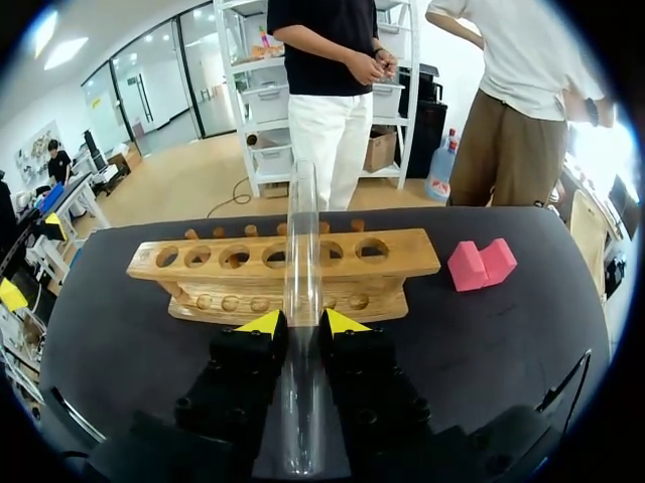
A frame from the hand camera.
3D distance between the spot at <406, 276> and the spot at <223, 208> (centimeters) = 164.9
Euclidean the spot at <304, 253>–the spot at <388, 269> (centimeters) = 5.1
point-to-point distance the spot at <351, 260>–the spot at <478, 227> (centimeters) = 26.3
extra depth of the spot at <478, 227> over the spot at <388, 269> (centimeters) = 12.9
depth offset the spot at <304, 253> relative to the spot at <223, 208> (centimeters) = -146.0
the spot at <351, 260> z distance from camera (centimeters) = 12.7
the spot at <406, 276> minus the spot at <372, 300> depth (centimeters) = -5.6
